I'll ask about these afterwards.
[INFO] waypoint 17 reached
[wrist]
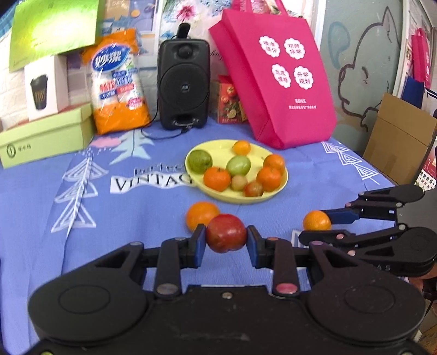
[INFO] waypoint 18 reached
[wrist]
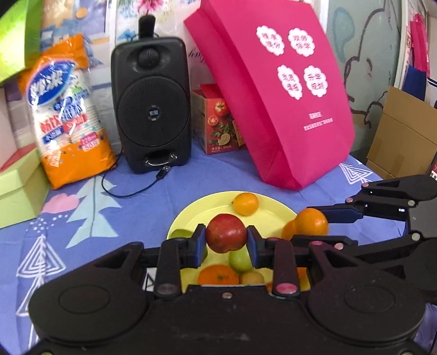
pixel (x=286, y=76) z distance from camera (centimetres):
33.0
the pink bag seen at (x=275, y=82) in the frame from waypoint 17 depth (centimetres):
45.1
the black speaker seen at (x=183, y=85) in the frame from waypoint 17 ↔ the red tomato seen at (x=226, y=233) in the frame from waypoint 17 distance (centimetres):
40.7
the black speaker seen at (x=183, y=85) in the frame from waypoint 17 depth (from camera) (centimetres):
43.2
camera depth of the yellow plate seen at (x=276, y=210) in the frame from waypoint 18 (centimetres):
28.7
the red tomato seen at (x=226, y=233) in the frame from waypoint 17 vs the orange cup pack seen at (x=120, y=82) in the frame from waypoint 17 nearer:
red tomato
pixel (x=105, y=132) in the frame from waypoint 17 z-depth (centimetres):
43.0
